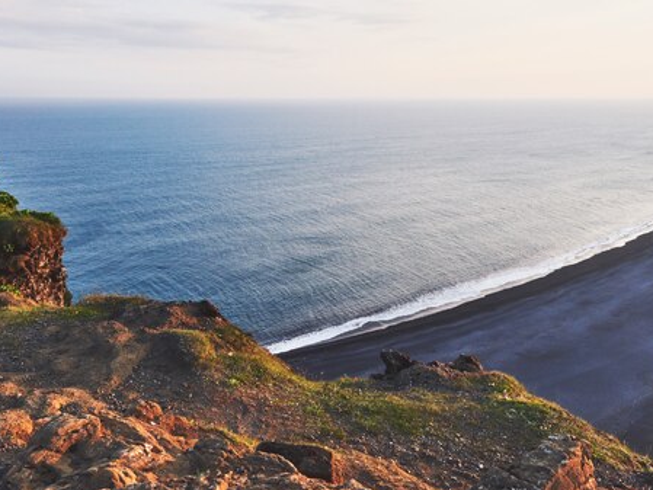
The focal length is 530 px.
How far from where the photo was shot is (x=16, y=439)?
15747 millimetres

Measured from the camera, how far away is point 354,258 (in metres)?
73.8

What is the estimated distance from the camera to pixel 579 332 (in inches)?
2300

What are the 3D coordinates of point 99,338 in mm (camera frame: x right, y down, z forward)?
(-10820, 4444, 24688)

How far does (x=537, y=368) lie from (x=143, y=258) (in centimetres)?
4773

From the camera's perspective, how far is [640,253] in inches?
3183

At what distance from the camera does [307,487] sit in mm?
12113

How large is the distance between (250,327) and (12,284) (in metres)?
25.7

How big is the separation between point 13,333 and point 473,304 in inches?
1970

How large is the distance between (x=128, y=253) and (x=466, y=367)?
5205 centimetres

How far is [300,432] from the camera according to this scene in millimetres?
20826

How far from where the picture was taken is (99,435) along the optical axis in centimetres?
1302

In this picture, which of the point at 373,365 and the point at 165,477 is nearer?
the point at 165,477

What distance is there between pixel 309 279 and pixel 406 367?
35.5 meters

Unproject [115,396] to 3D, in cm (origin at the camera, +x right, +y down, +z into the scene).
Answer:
(-846, 606, 2090)

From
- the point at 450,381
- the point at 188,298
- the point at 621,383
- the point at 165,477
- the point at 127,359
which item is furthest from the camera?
the point at 188,298

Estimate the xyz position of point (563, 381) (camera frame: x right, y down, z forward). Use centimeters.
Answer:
(2075, 1200, 4924)

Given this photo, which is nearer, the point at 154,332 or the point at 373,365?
the point at 154,332

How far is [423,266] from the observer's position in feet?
240

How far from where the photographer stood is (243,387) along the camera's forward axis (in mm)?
23471

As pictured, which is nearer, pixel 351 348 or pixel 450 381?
pixel 450 381

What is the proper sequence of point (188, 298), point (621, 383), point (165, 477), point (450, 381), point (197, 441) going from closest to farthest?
point (165, 477) < point (197, 441) < point (450, 381) < point (621, 383) < point (188, 298)

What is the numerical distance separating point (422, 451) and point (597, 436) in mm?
8481
